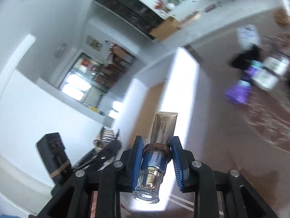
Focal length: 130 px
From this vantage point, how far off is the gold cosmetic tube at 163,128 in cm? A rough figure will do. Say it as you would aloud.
Twelve centimetres
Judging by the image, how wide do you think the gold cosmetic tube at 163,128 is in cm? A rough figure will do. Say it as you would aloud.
Two centimetres
